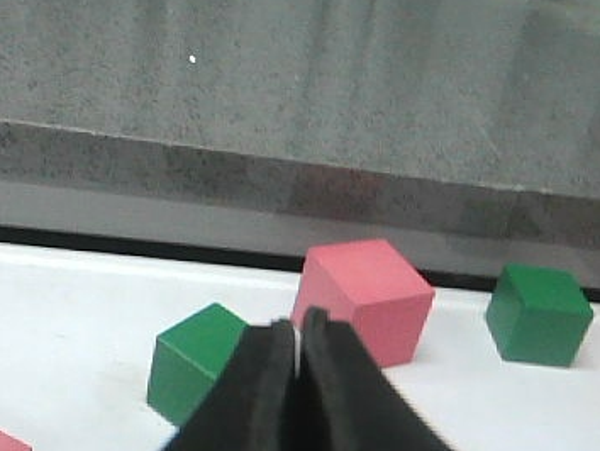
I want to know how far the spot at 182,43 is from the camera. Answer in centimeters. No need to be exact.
69 cm
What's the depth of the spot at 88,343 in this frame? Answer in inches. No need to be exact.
20 in
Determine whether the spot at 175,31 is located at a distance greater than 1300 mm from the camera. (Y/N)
N
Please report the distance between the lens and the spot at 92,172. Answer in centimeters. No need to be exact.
54 cm
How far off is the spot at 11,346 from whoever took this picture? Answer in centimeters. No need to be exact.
49 cm
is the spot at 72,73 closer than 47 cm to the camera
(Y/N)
N
